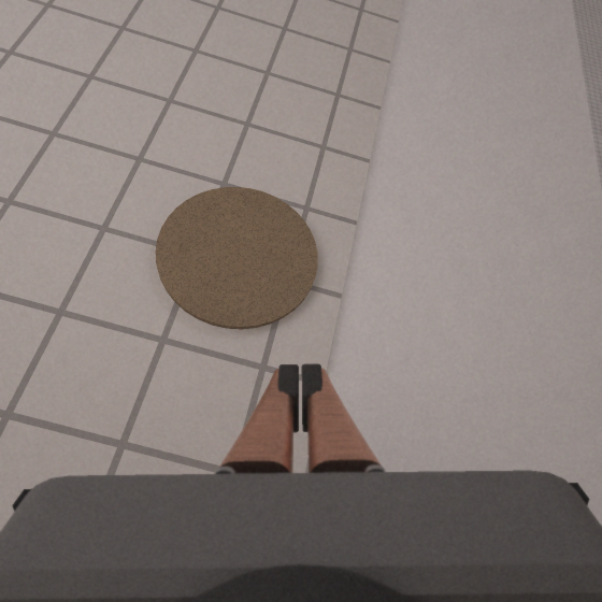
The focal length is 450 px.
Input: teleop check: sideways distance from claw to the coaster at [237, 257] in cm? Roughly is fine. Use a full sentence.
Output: Compared with the fingertips, the coaster sits off to the side by 4 centimeters left.
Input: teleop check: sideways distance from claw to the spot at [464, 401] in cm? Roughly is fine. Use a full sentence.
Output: Compared with the fingertips, the spot at [464, 401] sits off to the side by 10 centimeters right.
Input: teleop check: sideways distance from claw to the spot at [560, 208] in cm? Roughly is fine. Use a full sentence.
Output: Compared with the fingertips, the spot at [560, 208] sits off to the side by 20 centimeters right.
